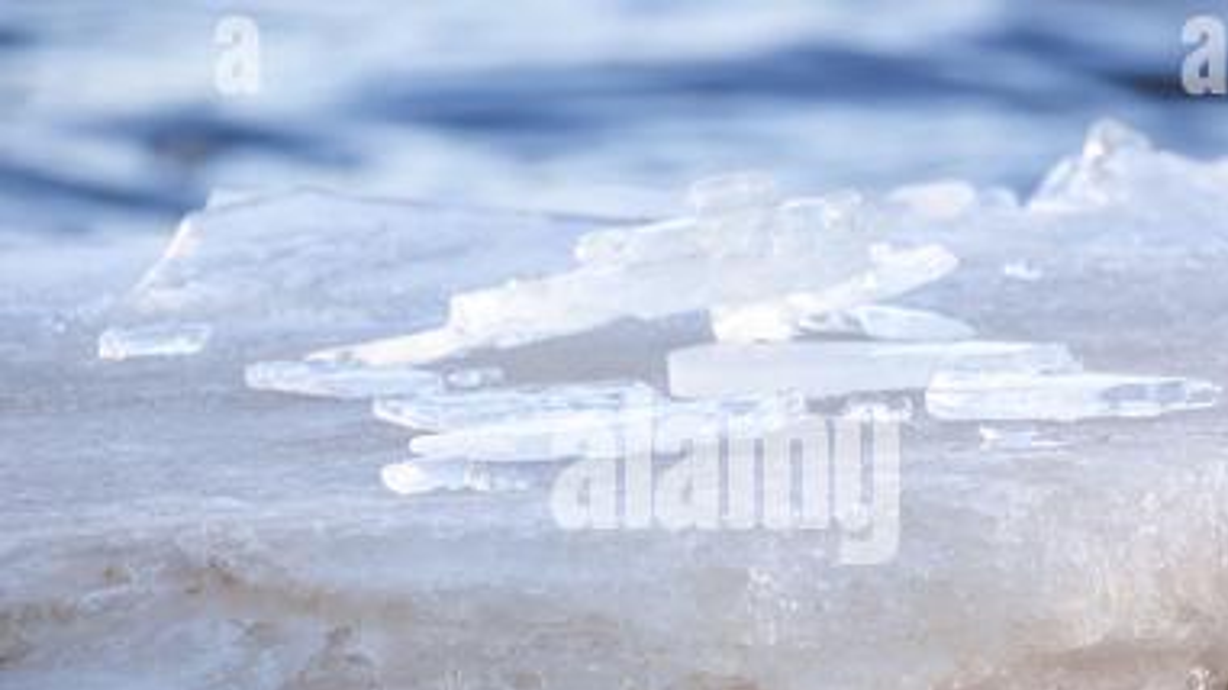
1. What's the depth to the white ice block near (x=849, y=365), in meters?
Approximately 1.329 m.
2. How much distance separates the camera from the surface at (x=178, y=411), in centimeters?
Approximately 133.4 cm.
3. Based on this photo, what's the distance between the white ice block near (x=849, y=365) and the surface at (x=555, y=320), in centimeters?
Approximately 15.6 cm.
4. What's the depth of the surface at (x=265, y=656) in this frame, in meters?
Approximately 1.124 m.
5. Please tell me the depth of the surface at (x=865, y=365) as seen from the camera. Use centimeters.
Approximately 133.2 cm.
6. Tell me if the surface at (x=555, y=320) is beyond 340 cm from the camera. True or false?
False.
